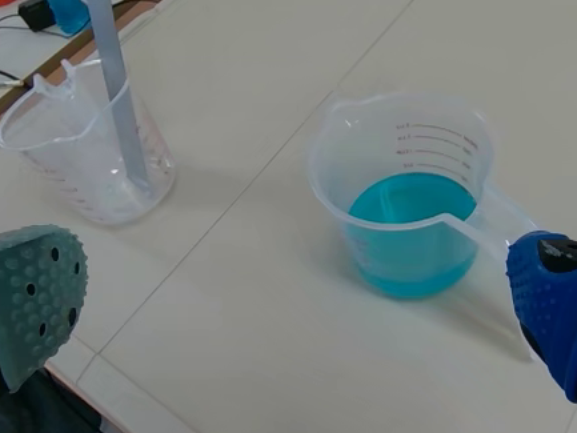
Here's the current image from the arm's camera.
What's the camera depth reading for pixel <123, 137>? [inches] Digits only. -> 13.4
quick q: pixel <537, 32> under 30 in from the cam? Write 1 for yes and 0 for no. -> 1
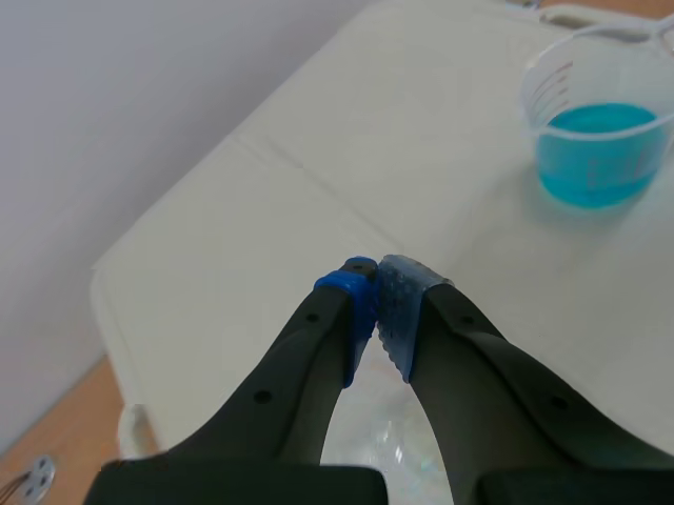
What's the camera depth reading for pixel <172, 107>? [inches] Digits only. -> 23.0
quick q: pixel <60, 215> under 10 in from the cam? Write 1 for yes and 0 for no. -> 0
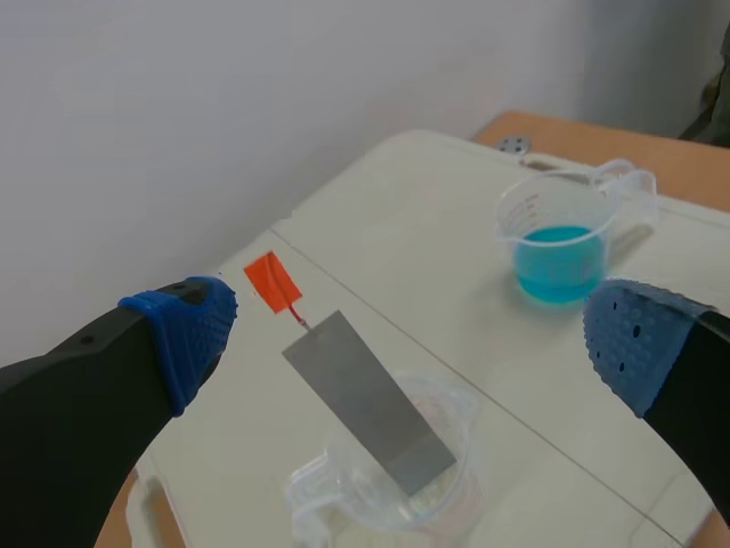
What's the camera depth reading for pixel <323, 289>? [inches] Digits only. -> 19.8
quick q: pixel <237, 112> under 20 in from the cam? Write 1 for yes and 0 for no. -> 0
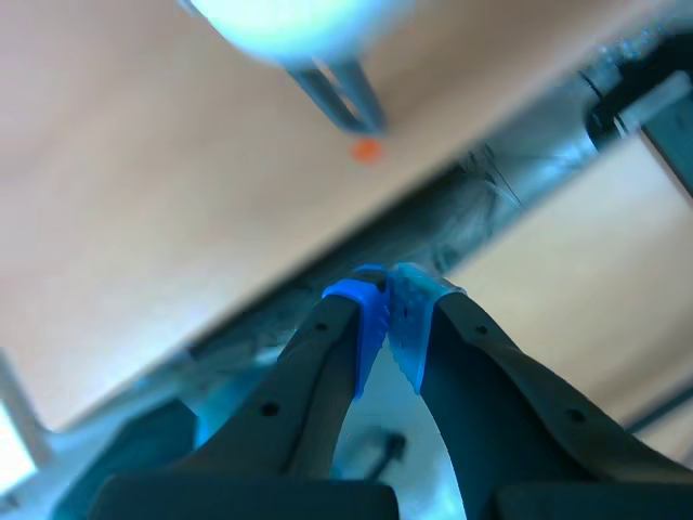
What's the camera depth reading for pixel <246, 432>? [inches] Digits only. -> 2.5
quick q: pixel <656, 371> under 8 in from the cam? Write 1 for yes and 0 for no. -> 0
